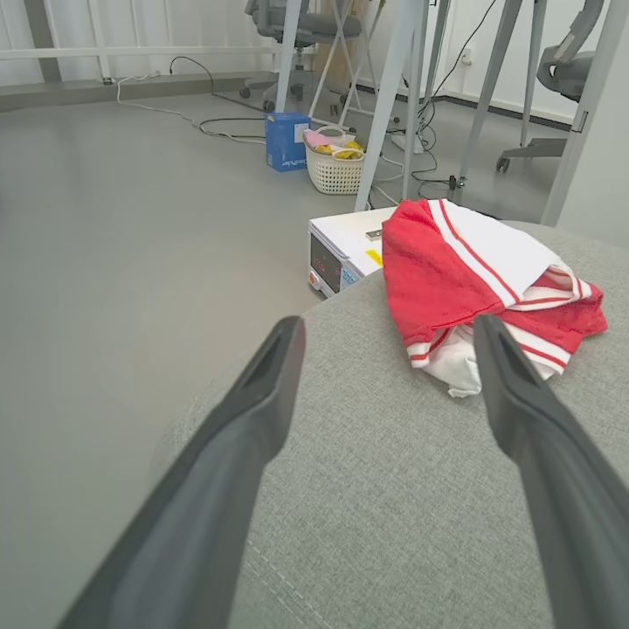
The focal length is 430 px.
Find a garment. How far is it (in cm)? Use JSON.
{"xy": [487, 279], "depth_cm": 28.9}
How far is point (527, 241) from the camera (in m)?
0.315
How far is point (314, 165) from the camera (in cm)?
148.3
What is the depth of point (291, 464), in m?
0.244
